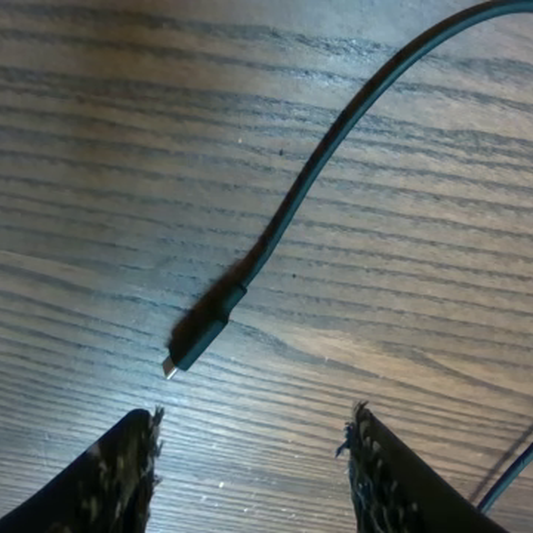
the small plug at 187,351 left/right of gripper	left
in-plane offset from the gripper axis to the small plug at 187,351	left: 2.5 cm, down: 2.9 cm
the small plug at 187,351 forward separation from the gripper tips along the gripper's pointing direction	6.9 cm
